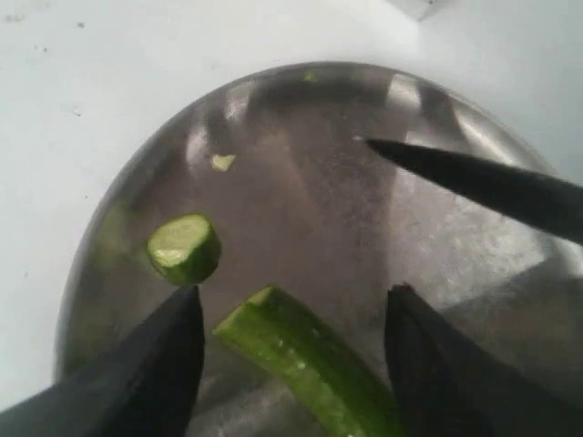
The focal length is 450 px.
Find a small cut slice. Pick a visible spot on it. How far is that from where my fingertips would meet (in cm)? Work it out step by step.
Where the fingertips would meet: pixel (296, 317), depth ≈ 12.0 cm
Small cut slice: pixel (184, 248), depth ≈ 17.2 cm
Ahead = object depth - fingertip depth = 17.2 - 12.0 = 5.2 cm
Right of the fingertips ≈ -4.2 cm
Down from the fingertips ≈ -1.2 cm
Total distance = √(ahead² + right² + down²) = √(5.2² + (-4.2)² + (-1.2)²) = 6.8 cm
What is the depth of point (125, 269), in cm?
17.5
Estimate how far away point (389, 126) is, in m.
0.236
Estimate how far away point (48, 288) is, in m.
0.166
